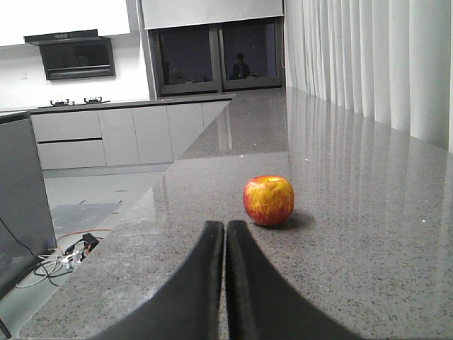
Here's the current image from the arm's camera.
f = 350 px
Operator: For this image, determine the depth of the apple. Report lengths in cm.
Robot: 46.6
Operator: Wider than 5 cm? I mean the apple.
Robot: yes
